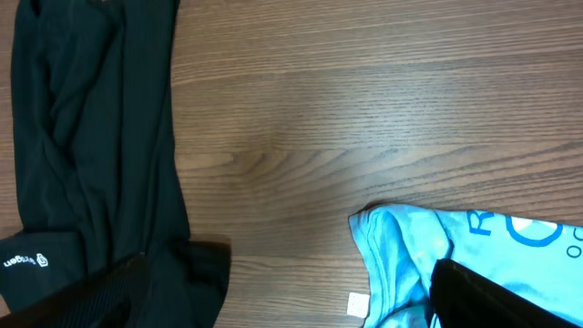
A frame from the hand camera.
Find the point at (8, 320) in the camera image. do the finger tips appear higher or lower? higher
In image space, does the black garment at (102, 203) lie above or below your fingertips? above
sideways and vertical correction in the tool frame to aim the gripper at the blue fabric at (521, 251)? 24.5 centimetres right, 14.8 centimetres down
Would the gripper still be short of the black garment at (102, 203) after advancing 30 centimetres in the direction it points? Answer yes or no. no
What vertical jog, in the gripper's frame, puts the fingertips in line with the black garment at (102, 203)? 12.5 centimetres down
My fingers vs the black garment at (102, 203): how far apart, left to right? 22.8 centimetres left
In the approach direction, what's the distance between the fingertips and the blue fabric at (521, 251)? 17.0 centimetres
